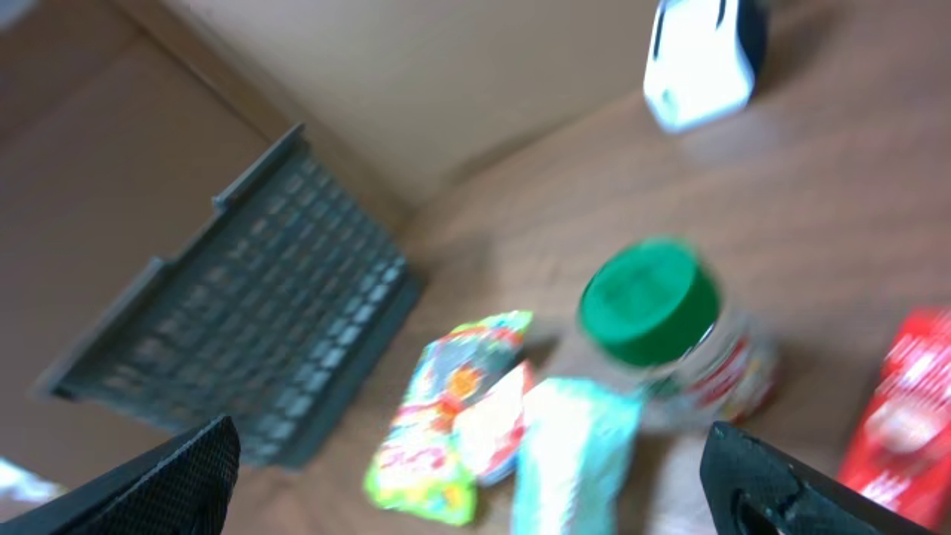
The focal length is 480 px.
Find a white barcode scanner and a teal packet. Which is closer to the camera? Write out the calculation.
White barcode scanner: pixel (708, 42), depth ≈ 41.7 cm
Teal packet: pixel (575, 452), depth ≈ 25.5 cm
Comparison: 25.5 < 41.7
Closer: teal packet
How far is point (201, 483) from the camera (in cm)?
8.2
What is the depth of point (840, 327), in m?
0.236
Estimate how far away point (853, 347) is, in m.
0.226
